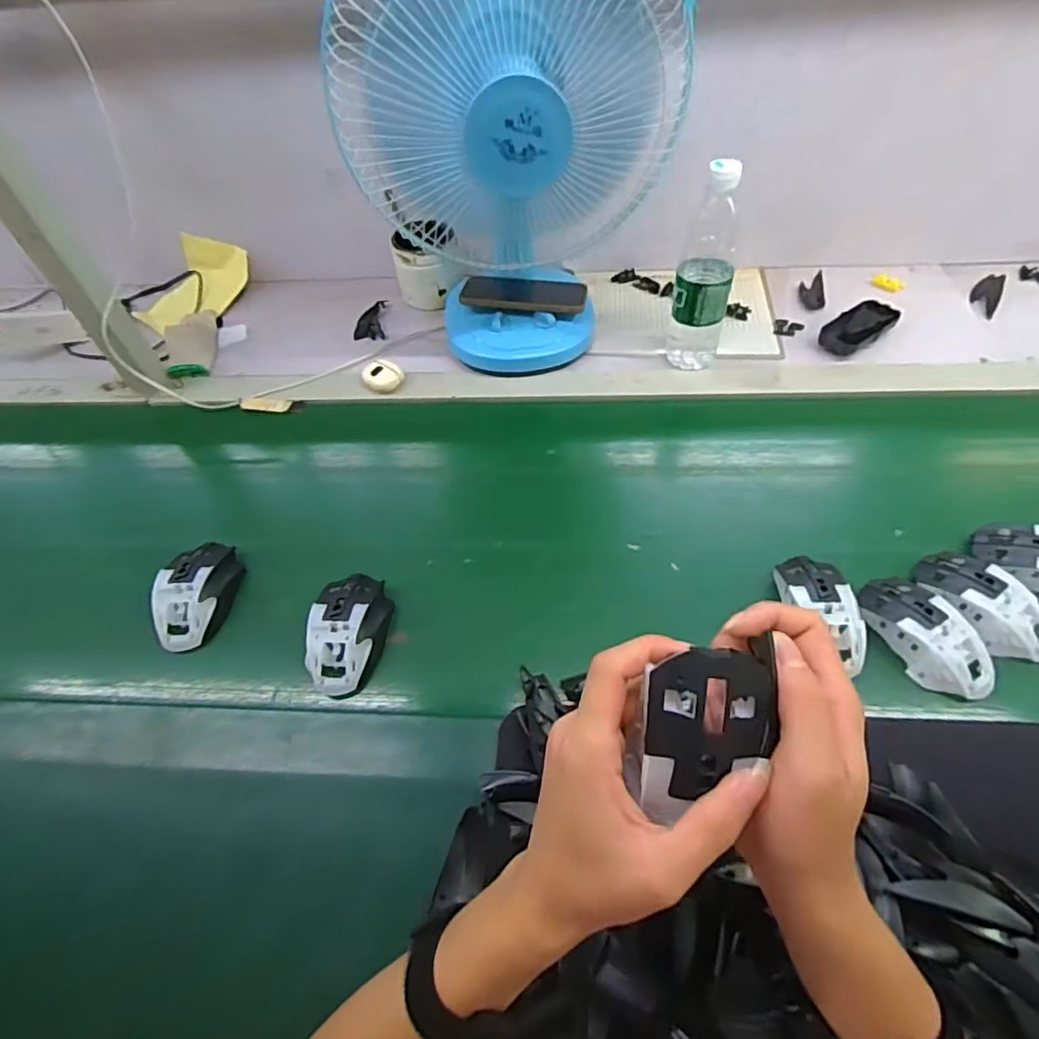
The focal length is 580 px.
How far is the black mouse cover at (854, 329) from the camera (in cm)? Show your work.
Opposite edges: (823, 350), (890, 305)
Actual size ≈ 10.3 cm
Size in pixels = √((890 − 823)² + (350 − 305)²) = 81 px
Depth = focal length × actual size / size in pixels = 580 × 10.3 / 81 = 73.8 cm
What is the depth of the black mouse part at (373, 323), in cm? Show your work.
Opposite edges: (376, 301), (375, 341)
Actual size ≈ 5.8 cm
Size in pixels = √((376 − 375)² + (341 − 301)²) = 40 px
Depth = focal length × actual size / size in pixels = 580 × 5.8 / 40 = 84.1 cm
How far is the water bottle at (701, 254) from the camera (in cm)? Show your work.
Opposite edges: (727, 157), (686, 370)
Actual size ≈ 25.1 cm
Size in pixels = √((727 − 686)² + (370 − 157)²) = 217 px
Depth = focal length × actual size / size in pixels = 580 × 25.1 / 217 = 67.1 cm
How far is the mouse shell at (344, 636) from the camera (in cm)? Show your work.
Opposite edges: (362, 573), (328, 697)
Actual size ≈ 11.7 cm
Size in pixels = √((362 − 328)² + (697 − 573)²) = 129 px
Depth = focal length × actual size / size in pixels = 580 × 11.7 / 129 = 52.6 cm
